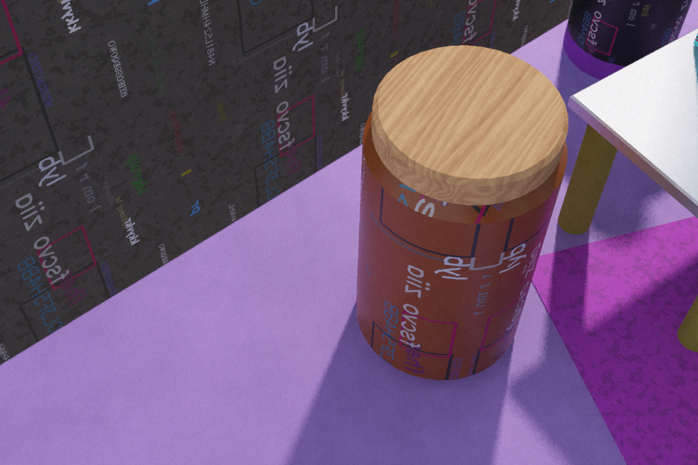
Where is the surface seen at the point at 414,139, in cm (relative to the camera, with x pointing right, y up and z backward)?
(2.5, 3.5, -34.7)

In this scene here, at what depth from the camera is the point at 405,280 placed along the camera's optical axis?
0.390 m

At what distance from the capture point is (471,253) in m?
0.364

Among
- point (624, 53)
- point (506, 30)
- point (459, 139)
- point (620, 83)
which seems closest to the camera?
point (459, 139)

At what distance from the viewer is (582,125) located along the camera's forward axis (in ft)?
1.837

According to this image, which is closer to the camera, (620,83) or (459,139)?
(459,139)

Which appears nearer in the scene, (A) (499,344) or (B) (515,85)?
(B) (515,85)

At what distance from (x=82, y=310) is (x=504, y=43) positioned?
0.513m

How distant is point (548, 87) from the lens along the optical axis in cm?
36.5

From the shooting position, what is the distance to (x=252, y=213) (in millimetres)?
515

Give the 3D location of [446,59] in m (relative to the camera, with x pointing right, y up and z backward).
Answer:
(0.040, 0.070, -0.374)

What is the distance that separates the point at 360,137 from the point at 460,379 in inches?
19.30

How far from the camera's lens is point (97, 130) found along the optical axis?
669 millimetres

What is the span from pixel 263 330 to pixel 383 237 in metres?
0.116

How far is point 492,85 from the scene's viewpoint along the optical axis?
365 millimetres

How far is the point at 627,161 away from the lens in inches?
21.36

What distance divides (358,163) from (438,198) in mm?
197

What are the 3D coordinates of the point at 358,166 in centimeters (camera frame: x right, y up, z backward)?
(0.5, 3.9, -53.7)

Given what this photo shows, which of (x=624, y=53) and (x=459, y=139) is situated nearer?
(x=459, y=139)

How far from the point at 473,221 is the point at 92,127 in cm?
39.7

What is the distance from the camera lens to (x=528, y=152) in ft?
1.128

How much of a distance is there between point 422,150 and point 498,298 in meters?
0.087

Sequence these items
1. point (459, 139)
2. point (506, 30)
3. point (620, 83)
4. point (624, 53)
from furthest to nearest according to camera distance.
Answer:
point (506, 30), point (624, 53), point (620, 83), point (459, 139)
